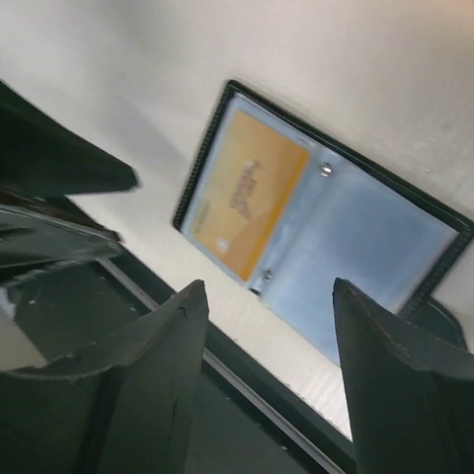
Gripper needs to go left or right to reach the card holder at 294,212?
It's right for the card holder at 294,212.

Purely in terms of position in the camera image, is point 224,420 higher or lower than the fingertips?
In the camera image, point 224,420 appears lower than the fingertips.

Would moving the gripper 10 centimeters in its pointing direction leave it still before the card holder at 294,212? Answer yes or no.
No.

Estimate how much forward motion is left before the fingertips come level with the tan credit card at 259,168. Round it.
Approx. 8 centimeters.

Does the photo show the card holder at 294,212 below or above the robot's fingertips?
In the photo, the card holder at 294,212 is above the robot's fingertips.

